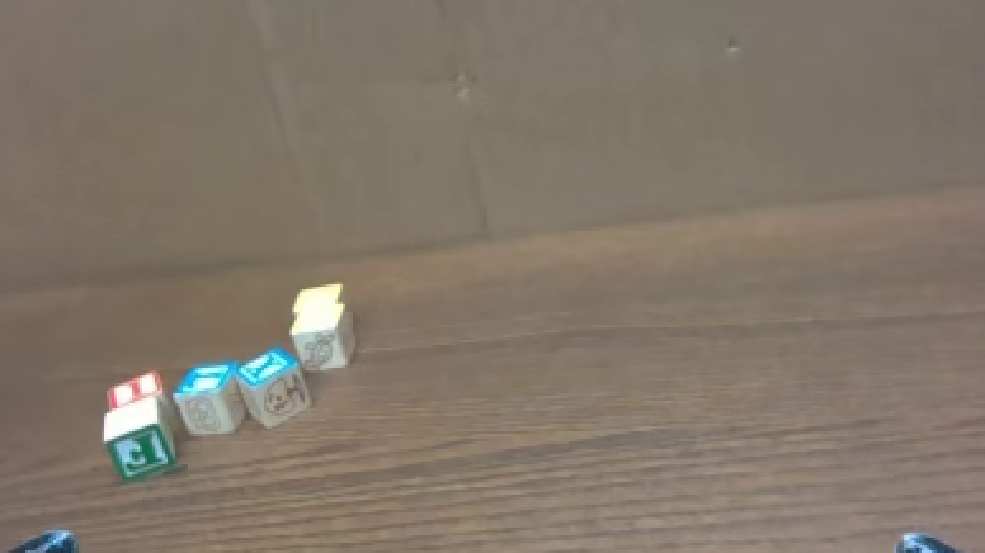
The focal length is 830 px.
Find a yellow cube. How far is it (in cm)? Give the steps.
Location: (321, 308)
Opposite edges: (290, 335), (352, 322)
Apparent size = sqrt((352 - 290)**2 + (335 - 322)**2) = 63 px
True size ~ 3.9 cm
Distance = focal length * true size / apparent size = 830 * 3.9 / 63 = 51.4 cm
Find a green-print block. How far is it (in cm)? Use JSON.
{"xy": [138, 447], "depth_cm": 45.1}
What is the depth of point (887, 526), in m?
0.32
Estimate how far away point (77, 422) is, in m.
0.53
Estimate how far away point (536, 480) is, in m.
0.39
